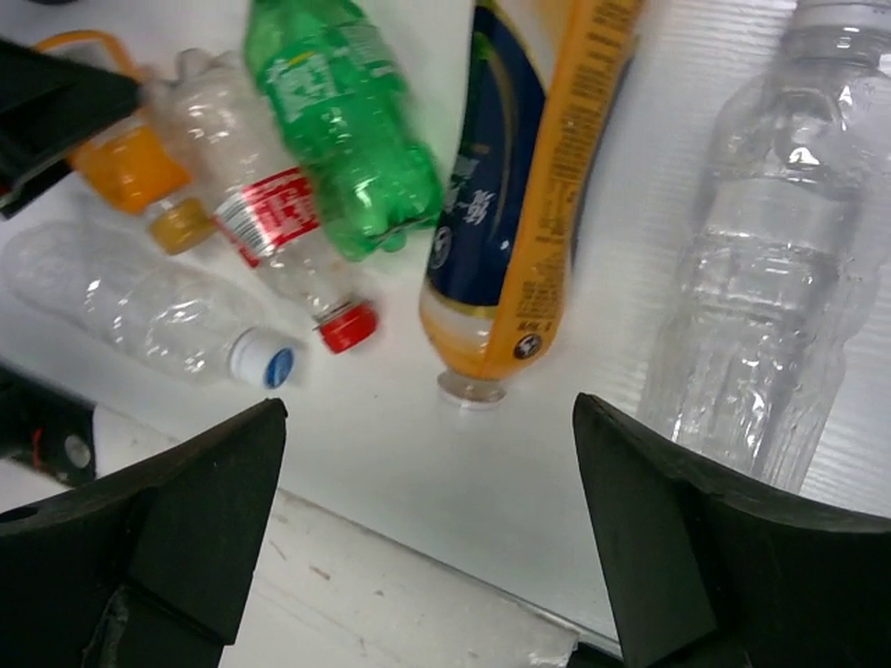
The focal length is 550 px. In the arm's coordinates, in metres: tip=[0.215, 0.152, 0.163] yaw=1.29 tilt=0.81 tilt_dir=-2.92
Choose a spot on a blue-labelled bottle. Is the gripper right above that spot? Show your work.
Blue-labelled bottle: at (535, 195)
Going straight down, the gripper lands at: (532, 349)
Offset right in the picture: about 0.004 m
Offset up in the picture: about 0.061 m
Picture right, in the arm's axes = (cos(yaw), sin(yaw)) = (cos(1.29), sin(1.29)) = (0.277, 0.961)
Picture up, in the arm's axes = (-sin(yaw), cos(yaw)) = (-0.961, 0.277)
Move = offset right * picture right + offset up * picture up = 0.004 * (0.277, 0.961) + 0.061 * (-0.961, 0.277) = (-0.058, 0.021) m
Target = tip + move = (0.215, 0.152) + (-0.058, 0.021) = (0.157, 0.173) m
Length of the move = sqrt((-0.058)^2 + 0.021^2) = 0.062 m
Lined up (within 0.02 m)? 0.062 >= 0.02, so no
